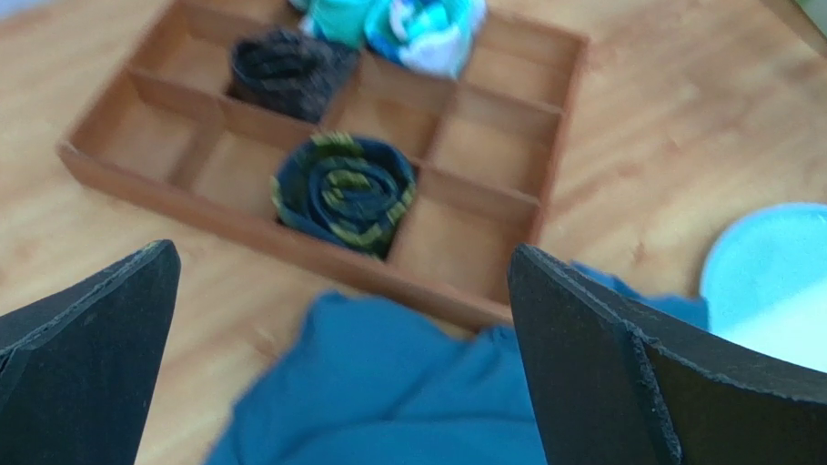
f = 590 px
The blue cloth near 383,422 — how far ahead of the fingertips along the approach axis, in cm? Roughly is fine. Roughly 4cm.
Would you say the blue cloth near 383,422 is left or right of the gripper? right
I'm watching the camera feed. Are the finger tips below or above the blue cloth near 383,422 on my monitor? Above.
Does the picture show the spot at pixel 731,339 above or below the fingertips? Below.
